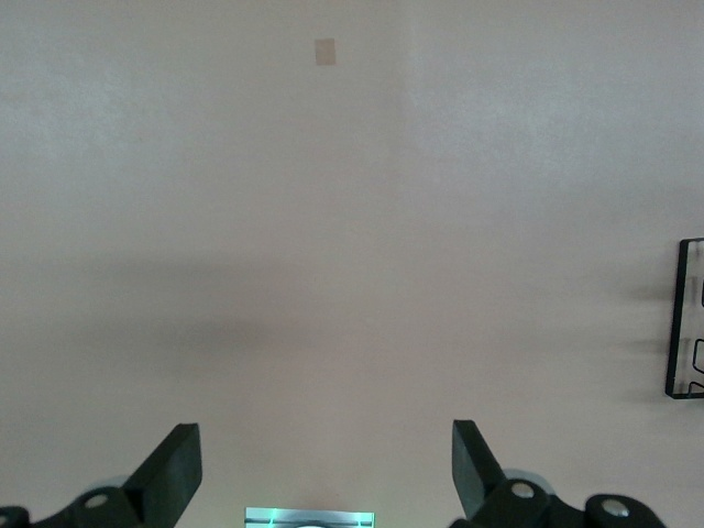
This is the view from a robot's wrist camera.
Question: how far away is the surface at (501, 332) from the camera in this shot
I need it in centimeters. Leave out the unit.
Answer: 58.3

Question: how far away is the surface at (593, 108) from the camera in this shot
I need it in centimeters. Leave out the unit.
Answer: 52.5

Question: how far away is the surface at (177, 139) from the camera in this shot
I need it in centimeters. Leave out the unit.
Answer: 53.1

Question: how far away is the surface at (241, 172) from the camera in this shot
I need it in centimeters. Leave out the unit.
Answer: 54.0

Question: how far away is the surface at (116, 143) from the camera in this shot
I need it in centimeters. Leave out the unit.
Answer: 53.2

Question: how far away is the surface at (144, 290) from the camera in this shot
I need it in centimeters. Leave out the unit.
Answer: 57.0

